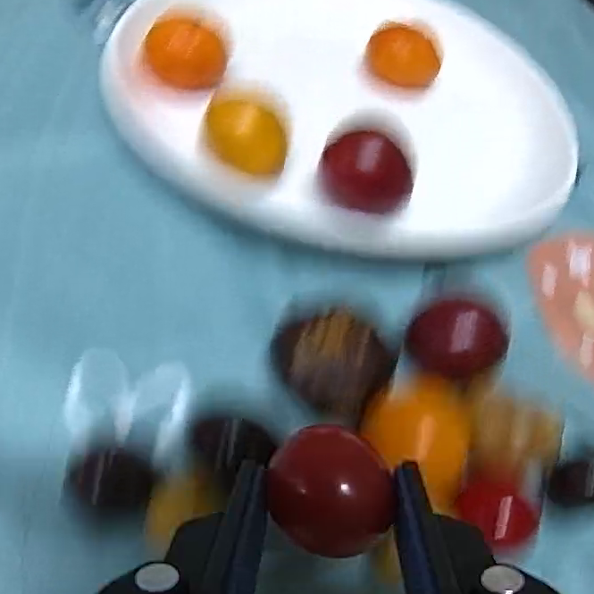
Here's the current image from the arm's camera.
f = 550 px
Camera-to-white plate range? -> That's 0.291 metres.
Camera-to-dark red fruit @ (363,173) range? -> That's 0.210 metres.
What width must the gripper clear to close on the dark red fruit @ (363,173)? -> roughly 0.038 metres
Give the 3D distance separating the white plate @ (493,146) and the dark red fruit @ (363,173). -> Approximately 0.122 metres.
